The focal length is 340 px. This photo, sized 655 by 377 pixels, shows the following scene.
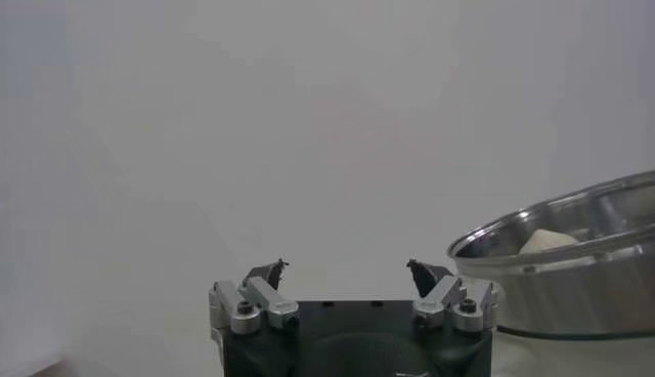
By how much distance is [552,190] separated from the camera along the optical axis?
663mm

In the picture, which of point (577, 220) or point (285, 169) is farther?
point (285, 169)

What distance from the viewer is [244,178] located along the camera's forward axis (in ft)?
2.009

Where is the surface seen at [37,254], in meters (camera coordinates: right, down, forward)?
(-0.512, 0.113, 0.584)

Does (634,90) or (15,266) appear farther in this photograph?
(634,90)

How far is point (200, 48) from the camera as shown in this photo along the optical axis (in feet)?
1.989

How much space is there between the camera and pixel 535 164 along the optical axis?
66.3 cm

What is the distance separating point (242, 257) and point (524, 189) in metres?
0.559

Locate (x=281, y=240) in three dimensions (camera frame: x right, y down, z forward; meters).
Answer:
(-0.086, 0.092, 0.616)

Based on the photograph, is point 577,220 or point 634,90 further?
point 634,90

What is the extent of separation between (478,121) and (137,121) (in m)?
0.638

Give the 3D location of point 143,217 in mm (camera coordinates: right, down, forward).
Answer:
(-331, 49, 597)

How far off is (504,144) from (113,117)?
733 mm

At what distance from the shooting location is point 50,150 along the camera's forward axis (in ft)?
1.915

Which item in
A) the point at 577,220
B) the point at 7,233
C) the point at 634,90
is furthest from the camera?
the point at 634,90

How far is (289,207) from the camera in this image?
0.618 m

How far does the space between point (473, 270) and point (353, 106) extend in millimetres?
395

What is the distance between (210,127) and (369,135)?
0.962ft

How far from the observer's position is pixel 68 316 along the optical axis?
23.16 inches

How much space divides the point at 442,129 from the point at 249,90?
374 millimetres

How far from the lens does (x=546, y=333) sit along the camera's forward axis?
0.920ft

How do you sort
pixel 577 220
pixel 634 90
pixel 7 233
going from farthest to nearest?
pixel 634 90 → pixel 7 233 → pixel 577 220

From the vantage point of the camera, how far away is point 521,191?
2.160 feet
